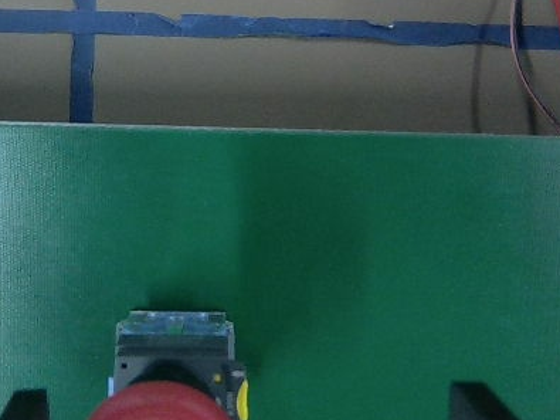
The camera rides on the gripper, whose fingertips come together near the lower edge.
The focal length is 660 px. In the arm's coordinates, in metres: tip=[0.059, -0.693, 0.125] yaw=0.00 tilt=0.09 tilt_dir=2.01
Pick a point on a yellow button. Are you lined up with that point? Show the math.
Yellow button: pixel (244, 388)
Where the gripper would land: (241, 348)
Gap right in the image ≈ 0.001 m
Gap up in the image ≈ -0.013 m
Image right, in the arm's axes = (cos(yaw), sin(yaw)) = (cos(0.00), sin(0.00)) = (1.000, 0.000)
Image up, in the arm's axes = (-sin(yaw), cos(yaw)) = (0.000, 1.000)
Move = gap right × image right + gap up × image up = 0.001 × (1.000, 0.000) + (-0.013) × (0.000, 1.000) = (0.001, -0.013) m
New position = tip + move = (0.059, -0.693) + (0.001, -0.013) = (0.060, -0.706) m
Length of the move = √(0.001² + (-0.013)²) = 0.013 m
Lined up (within 0.02 m)? 0.013 < 0.02, so yes
